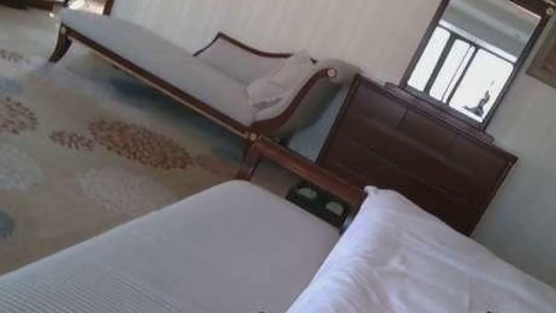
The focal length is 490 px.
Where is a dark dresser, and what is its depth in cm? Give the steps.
Location: (390, 140)
Edge pixels: (337, 116), (493, 194)
Size in the image = sqrt((493 - 337)**2 + (194 - 116)**2) = 174 px
Actual size ~ 113.8 cm
Depth = focal length * actual size / size in the image = 490 * 113.8 / 174 = 320.5 cm
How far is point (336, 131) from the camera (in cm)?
323.0
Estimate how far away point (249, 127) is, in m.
3.07
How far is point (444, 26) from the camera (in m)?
3.37
